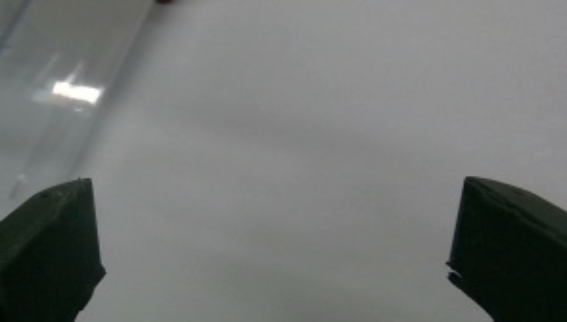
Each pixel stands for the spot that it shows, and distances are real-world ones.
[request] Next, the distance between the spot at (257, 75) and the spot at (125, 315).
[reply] 11.8 centimetres.
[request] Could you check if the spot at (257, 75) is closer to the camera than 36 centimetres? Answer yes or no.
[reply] Yes.
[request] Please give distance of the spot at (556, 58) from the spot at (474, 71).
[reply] 4.0 centimetres.
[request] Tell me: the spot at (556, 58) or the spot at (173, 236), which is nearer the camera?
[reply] The spot at (173, 236).
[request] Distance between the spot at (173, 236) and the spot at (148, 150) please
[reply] 4.2 centimetres.
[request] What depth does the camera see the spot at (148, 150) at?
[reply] 17.1 centimetres.
